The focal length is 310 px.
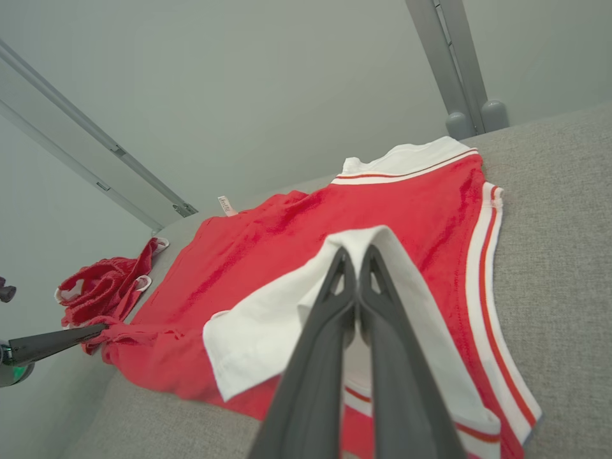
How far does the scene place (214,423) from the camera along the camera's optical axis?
235 millimetres

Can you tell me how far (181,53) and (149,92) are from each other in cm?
18.2

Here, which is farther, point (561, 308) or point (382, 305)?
point (561, 308)

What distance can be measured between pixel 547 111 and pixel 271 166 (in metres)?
0.620

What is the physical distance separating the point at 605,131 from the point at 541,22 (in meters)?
0.303

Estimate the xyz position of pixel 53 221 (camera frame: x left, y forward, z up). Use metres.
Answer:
(0.683, 0.917, 0.022)

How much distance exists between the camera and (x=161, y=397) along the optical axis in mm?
295

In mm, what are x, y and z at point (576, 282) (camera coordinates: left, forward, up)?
(-143, 147, -28)

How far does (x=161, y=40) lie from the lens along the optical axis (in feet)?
2.216

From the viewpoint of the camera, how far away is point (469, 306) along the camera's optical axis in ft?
0.560

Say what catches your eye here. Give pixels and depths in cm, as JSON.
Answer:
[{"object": "grey post", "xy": [449, 57], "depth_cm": 47.9}]

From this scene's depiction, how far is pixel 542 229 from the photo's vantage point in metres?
0.178

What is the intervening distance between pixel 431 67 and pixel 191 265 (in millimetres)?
487

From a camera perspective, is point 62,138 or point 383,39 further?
point 62,138

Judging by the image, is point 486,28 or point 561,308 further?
point 486,28

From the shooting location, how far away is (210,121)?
2.641ft

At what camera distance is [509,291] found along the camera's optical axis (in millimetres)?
166

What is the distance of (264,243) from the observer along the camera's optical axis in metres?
0.353
